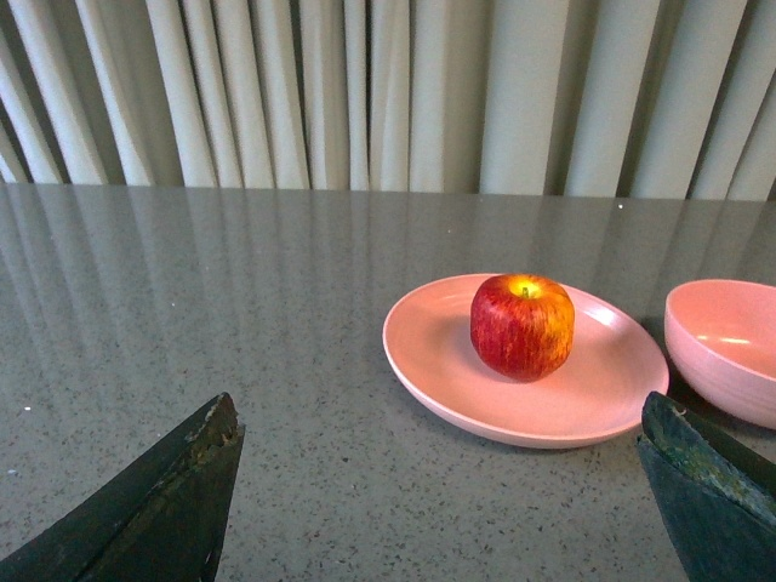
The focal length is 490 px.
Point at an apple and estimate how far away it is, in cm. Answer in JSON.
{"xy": [521, 312], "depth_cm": 30.6}
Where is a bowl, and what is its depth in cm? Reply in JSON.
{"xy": [720, 320], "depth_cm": 37.2}
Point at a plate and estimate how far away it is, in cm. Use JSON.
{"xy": [588, 403], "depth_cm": 31.9}
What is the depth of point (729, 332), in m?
0.373
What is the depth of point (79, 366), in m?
0.348
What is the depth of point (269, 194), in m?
0.710
